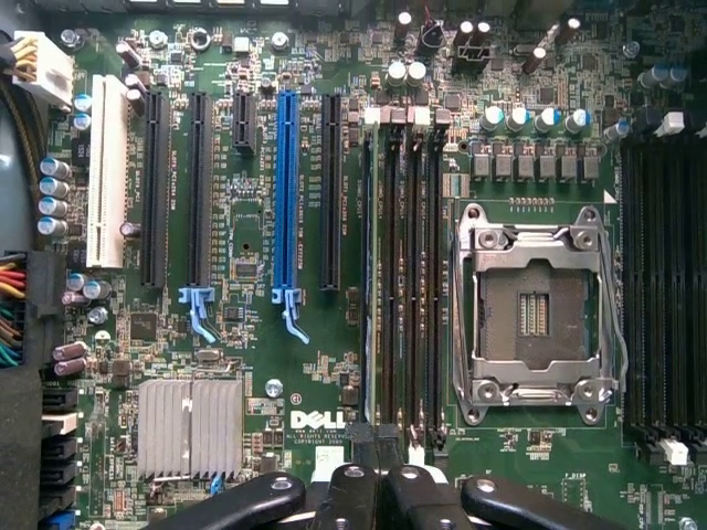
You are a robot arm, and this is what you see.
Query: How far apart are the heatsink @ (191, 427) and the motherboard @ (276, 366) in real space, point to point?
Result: 4.6 centimeters.
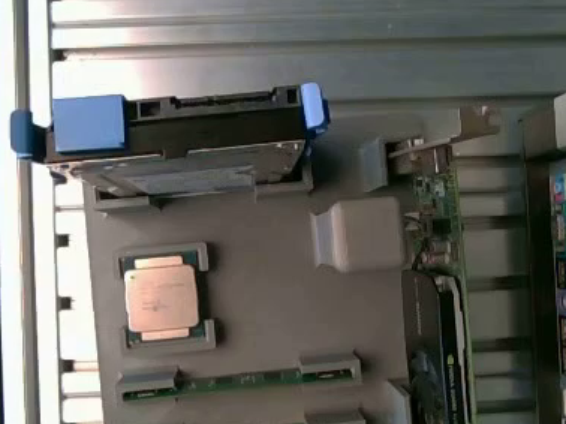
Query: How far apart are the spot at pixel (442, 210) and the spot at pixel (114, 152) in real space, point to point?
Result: 17.5 centimeters.
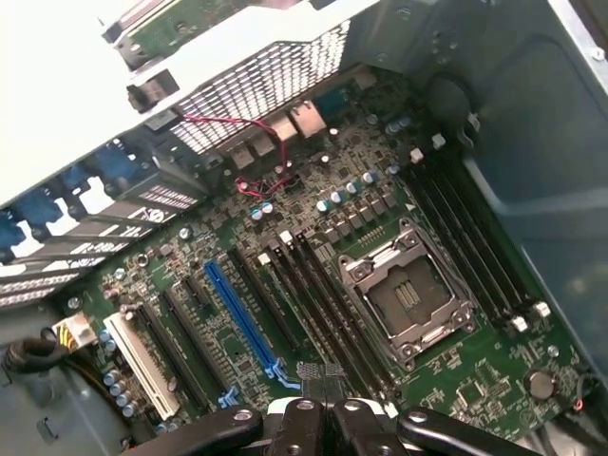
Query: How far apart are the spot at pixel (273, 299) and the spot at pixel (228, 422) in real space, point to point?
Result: 20.4 centimeters.
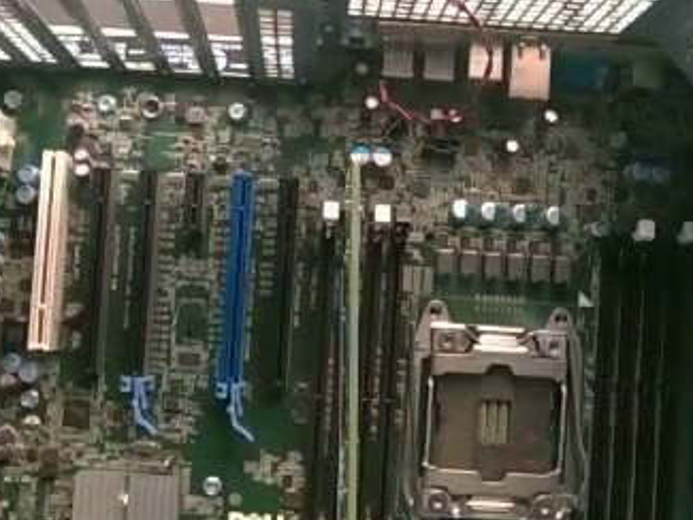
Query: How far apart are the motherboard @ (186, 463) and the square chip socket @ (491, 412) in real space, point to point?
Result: 13.6 centimeters.
